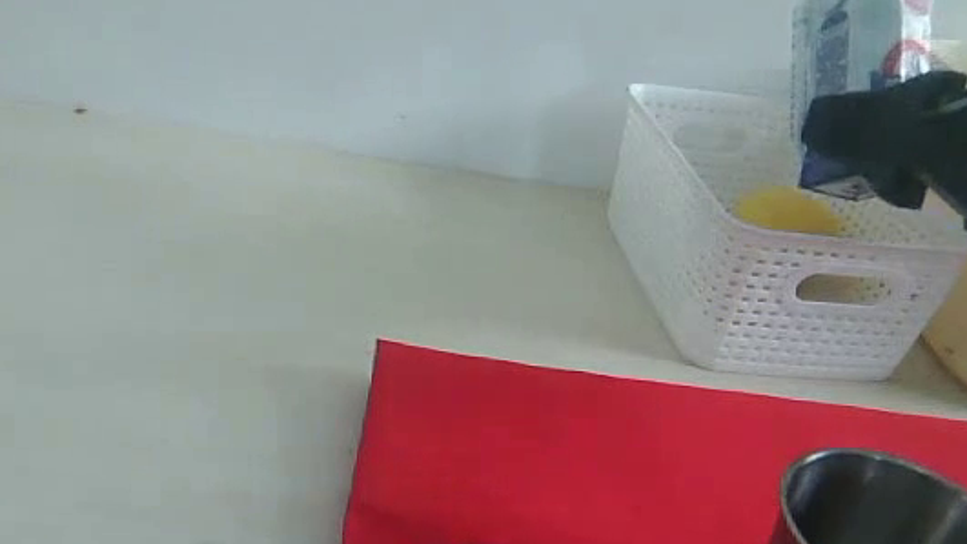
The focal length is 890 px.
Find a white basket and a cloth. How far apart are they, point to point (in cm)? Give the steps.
White basket: pixel (736, 304), depth ≈ 46.1 cm
Cloth: pixel (620, 486), depth ≈ 38.8 cm
Gap across the image ≈ 11.2 cm
Depth gap = 46.1 - 38.8 = 7.3 cm
Distance = √(gap across the image² + depth gap²) = √(11.2² + 7.3²) = 13.4 cm
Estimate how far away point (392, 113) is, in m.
0.646
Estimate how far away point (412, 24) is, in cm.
60.9
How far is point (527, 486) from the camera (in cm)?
37.7
